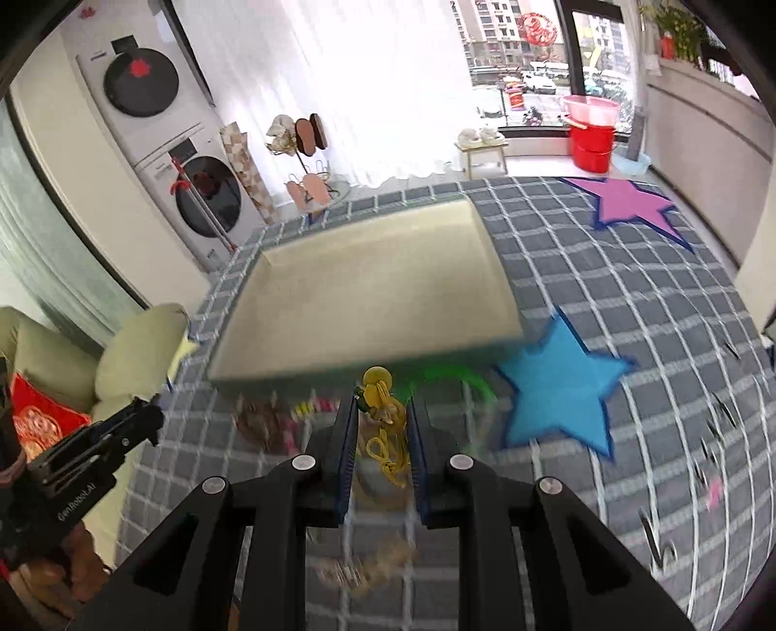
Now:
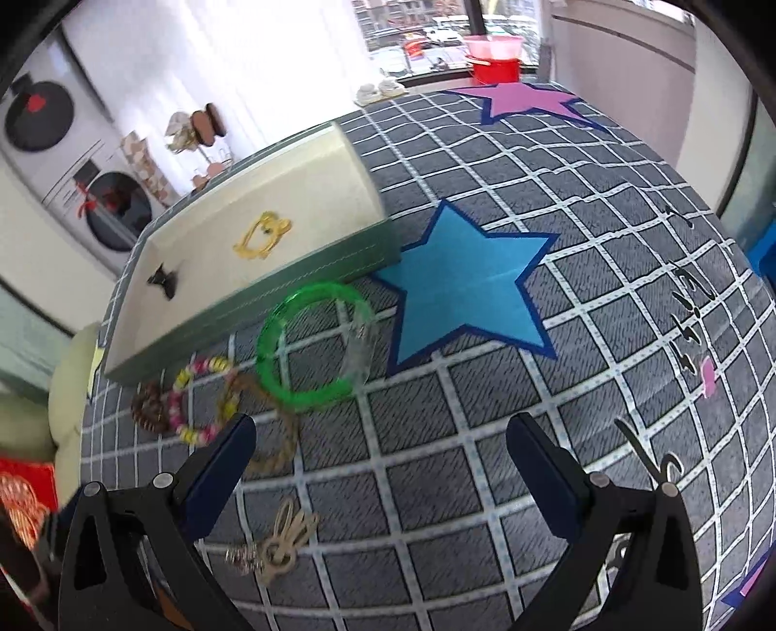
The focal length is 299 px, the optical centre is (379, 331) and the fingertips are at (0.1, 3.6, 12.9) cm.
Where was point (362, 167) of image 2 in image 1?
[496, 260]
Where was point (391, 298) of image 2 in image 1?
[507, 389]
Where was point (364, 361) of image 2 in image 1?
[480, 436]
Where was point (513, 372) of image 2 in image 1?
[582, 464]
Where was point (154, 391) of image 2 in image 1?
[265, 410]
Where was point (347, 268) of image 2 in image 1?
[478, 358]
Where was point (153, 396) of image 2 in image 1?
[263, 415]
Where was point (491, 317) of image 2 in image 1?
[576, 420]
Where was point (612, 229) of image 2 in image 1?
[677, 358]
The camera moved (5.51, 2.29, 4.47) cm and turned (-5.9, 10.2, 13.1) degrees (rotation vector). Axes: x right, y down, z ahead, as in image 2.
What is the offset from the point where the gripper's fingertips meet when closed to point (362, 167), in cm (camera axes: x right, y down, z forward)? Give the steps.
Same point in image 1: (496, 260)
Lens distortion: too large to triangulate
Depth by eye ≈ 21.7 cm
Right of the camera ≈ -1.4 cm
Down from the camera ≈ -13.3 cm
Offset = (right, down, depth) − fingertips = (-1.4, -13.3, 21.7) − (0.1, 3.6, 12.9) = (-1.5, -16.9, 8.8) cm
Between the fingers? no
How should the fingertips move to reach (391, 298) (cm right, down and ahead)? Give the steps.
Same point in image 1: (507, 389)
Lens distortion: too large to triangulate
Depth by eye ≈ 17.6 cm
Right of the camera = (x − centre x) × depth / focal length = (391 − 379) × 17.6 / 299 = 0.7 cm
Down from the camera = (y − centre y) × depth / focal length = (298 − 331) × 17.6 / 299 = -1.9 cm
Offset = (right, down, depth) − fingertips = (0.7, -1.9, 17.6) − (0.1, 3.6, 12.9) = (0.6, -5.5, 4.7) cm
Between the fingers? no
